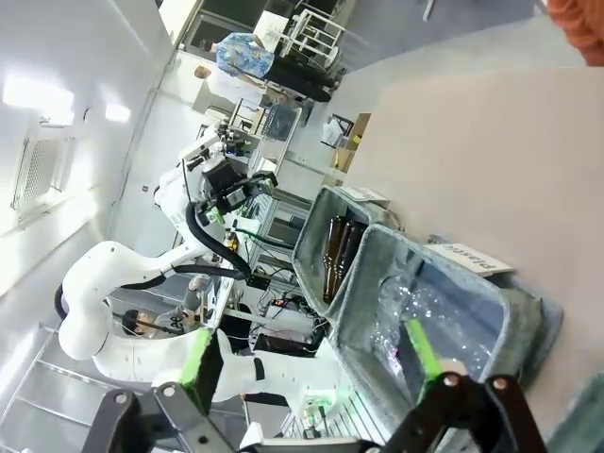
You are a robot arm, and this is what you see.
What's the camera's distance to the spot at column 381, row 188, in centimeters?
Around 72.9cm

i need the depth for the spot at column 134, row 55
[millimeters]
Around 3494mm

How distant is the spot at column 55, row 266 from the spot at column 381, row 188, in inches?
Around 150.2in

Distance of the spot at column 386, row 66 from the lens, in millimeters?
Around 2864mm

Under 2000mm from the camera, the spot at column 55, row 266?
No

